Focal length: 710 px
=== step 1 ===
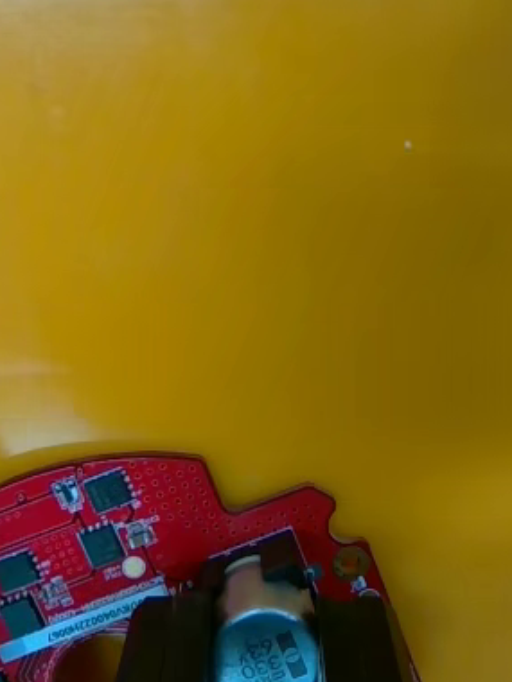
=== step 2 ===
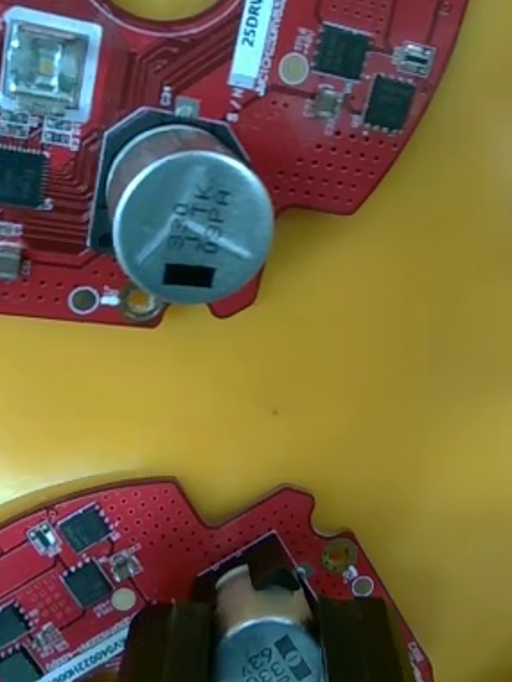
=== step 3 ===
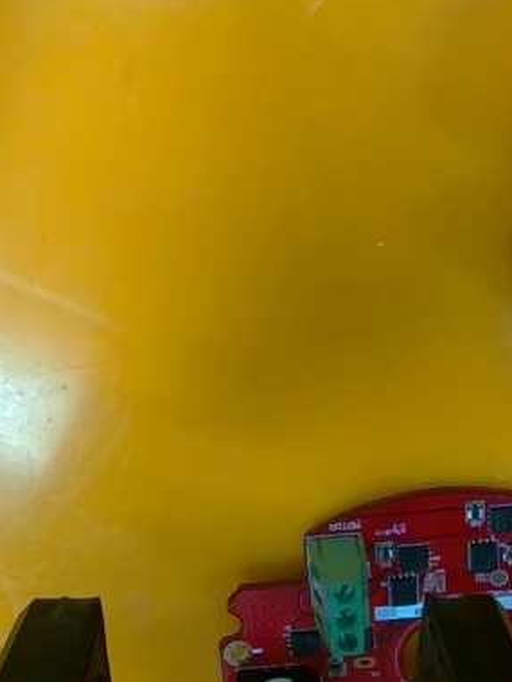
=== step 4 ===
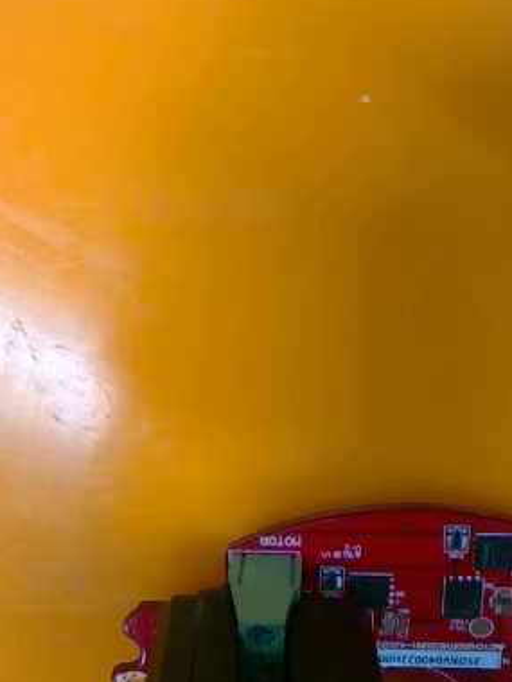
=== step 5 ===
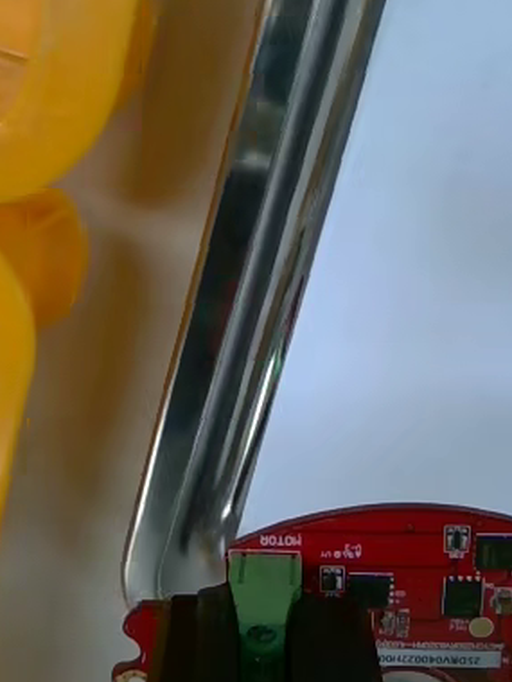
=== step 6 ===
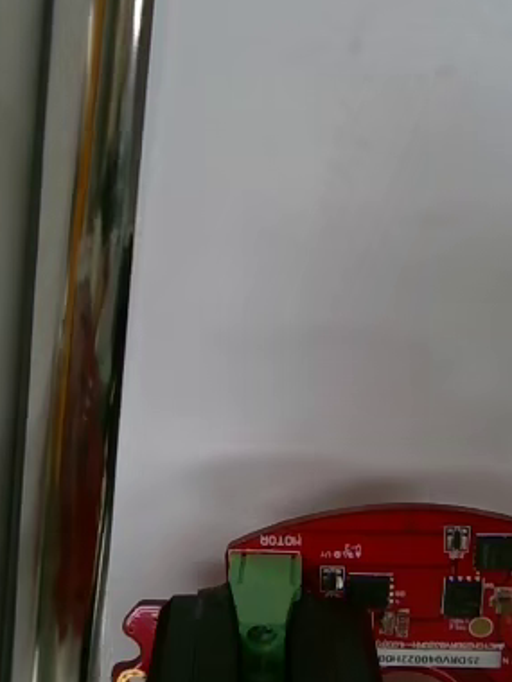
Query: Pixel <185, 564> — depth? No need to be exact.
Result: 5 in
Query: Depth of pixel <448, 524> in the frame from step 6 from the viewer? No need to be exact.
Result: 5 in
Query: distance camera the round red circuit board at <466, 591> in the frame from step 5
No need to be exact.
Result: 5 in
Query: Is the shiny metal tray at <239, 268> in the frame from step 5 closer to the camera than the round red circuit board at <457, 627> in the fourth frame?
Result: no
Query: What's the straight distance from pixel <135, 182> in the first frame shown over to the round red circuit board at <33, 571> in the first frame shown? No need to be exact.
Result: 3 in
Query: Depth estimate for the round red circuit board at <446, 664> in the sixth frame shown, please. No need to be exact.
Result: 5 in
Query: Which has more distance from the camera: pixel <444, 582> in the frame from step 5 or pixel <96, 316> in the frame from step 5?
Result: pixel <96, 316> in the frame from step 5
